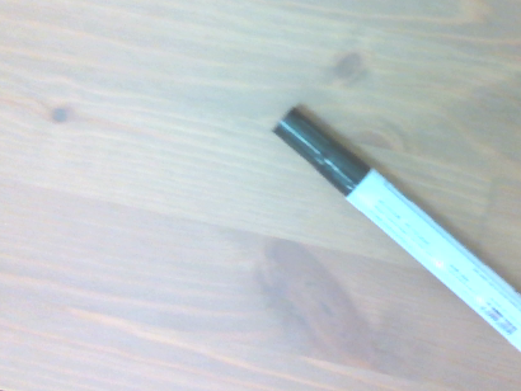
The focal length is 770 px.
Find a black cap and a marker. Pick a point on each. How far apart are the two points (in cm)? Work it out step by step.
Black cap: pixel (334, 161), depth ≈ 28.8 cm
Marker: pixel (482, 288), depth ≈ 29.0 cm
Offset in the image plane ≈ 7.3 cm
Depth offset = 29.0 - 28.8 = 0.2 cm
Straight-line distance = √(offset in the image plane² + depth offset²) = √(7.3² + 0.2²) = 7.3 cm
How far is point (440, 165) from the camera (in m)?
0.302
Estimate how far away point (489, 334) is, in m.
0.308
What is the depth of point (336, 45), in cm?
29.9
